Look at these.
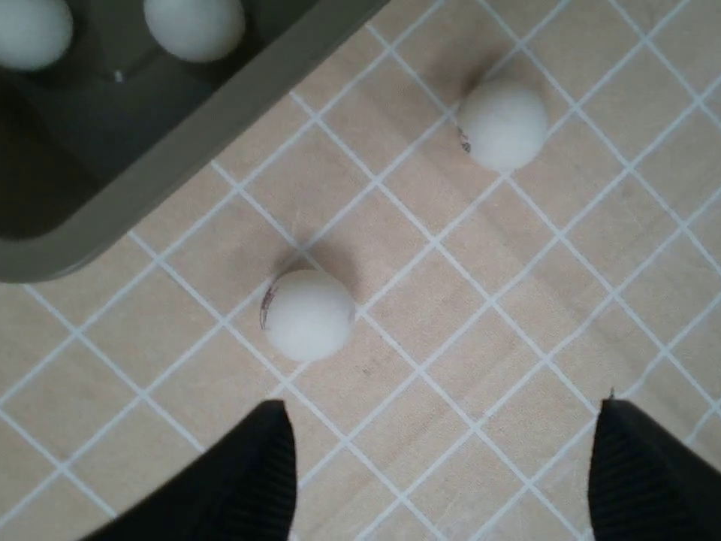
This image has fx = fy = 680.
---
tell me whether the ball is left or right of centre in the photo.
Right.
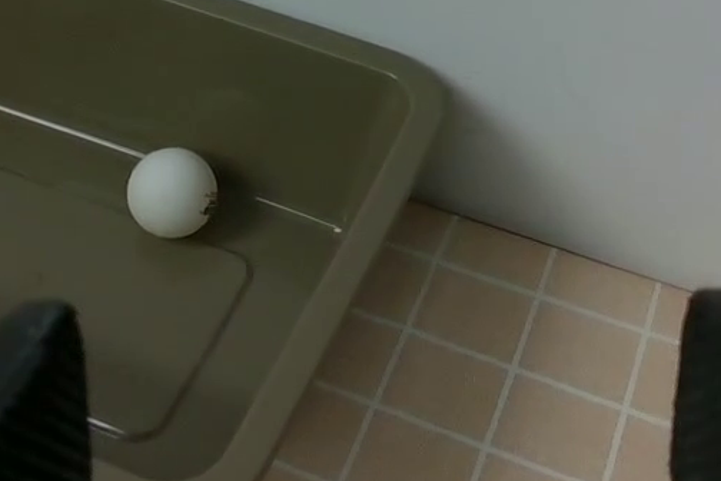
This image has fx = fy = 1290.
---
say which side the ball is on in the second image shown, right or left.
Left.
